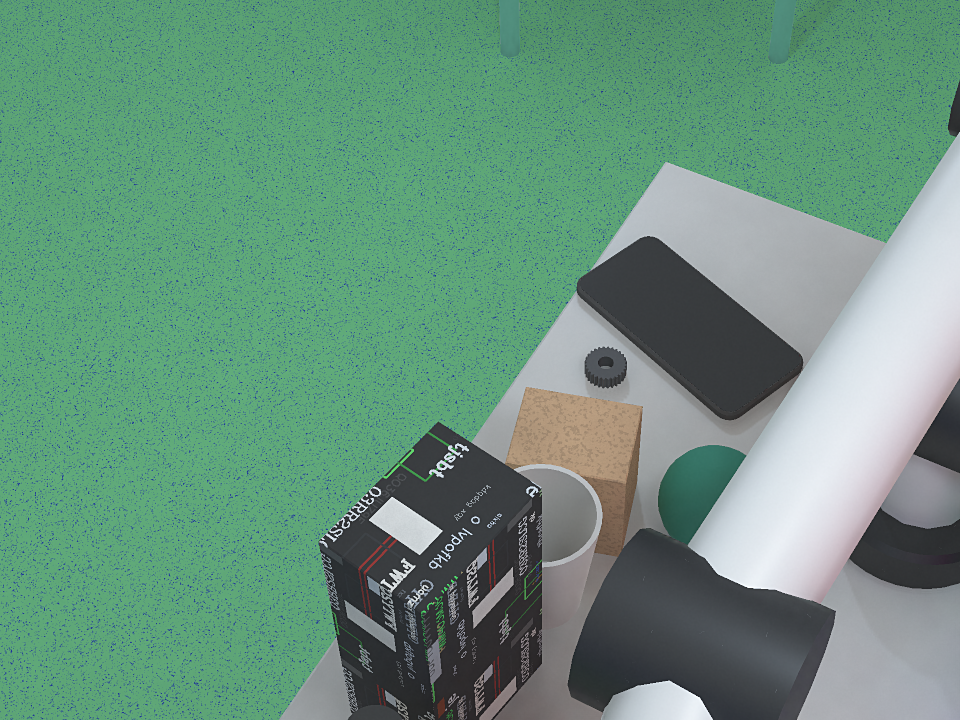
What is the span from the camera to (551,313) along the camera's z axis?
215.7cm

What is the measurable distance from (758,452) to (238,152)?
1.675 meters

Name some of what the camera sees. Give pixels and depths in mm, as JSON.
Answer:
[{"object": "gear", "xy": [605, 360], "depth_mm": 1130}, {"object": "phone", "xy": [690, 327], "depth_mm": 1142}]

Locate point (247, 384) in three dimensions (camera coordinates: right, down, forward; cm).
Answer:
(-28.4, 3.0, 210.2)

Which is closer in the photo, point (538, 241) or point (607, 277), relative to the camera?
point (607, 277)

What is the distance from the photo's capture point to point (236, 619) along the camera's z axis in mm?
1898

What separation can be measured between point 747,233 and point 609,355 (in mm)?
154

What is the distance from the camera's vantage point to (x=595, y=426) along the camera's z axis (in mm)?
1005

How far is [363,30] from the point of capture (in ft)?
8.202

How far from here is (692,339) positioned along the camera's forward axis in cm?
113.6

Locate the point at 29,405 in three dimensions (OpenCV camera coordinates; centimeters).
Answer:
(-54.7, 5.5, 209.1)

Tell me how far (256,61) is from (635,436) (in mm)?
1593

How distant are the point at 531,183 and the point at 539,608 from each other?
140.3 cm

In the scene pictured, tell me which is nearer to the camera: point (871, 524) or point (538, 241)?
point (871, 524)

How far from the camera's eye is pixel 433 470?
2.835 feet

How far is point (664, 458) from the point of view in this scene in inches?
42.80

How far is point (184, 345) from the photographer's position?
214.3 centimetres

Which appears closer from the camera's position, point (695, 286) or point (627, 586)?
point (627, 586)
